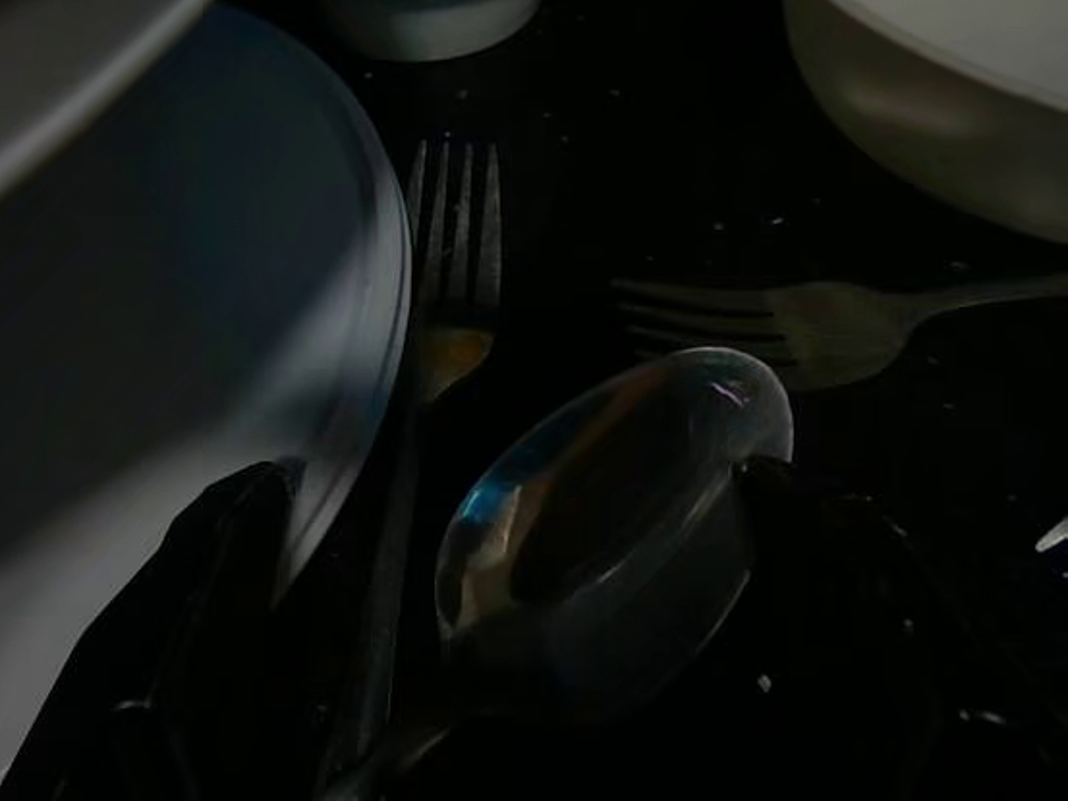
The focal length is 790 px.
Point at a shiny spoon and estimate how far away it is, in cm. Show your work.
Position in the image: (593, 560)
Endpoints: (444, 534), (696, 651)
Size in pixels = √((696 − 444)² + (651 − 534)²) = 278 px
Physical size ≈ 3.8 cm
Depth = focal length × physical size / size in pixels = 790 × 3.8 / 278 = 10.8 cm
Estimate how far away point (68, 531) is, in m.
0.125
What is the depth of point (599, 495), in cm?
11.3
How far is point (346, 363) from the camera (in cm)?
14.0
